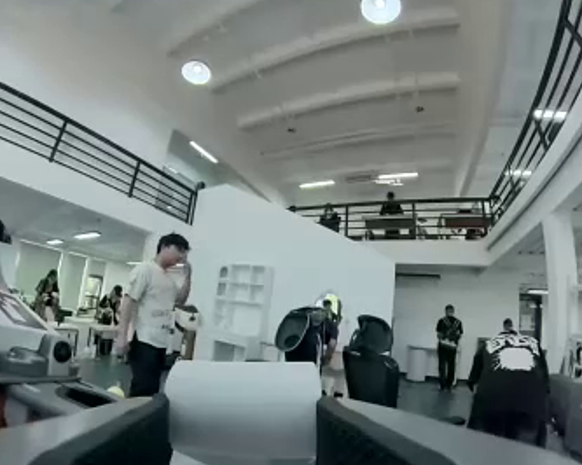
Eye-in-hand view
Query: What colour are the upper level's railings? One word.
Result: Black
Query: Which one is farther, camera-wise: the white roll seen at [236, 406] or point [343, 270]?
Result: point [343, 270]
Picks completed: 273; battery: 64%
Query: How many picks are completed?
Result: 273 picks have been completed.
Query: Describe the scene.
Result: This is a large indoor workspace with a high curved ceiling, hanging lights and an upper level behind black railings. Several people are standing or working around the room, with office chairs and white shelving in the middle. Part of a gripper and a pale object are visible close to the camera.
Query: How far is it from point [233, 271] over to the white roll seen at [236, 406], in feet?
Result: 15
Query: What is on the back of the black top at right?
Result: A white graphic print
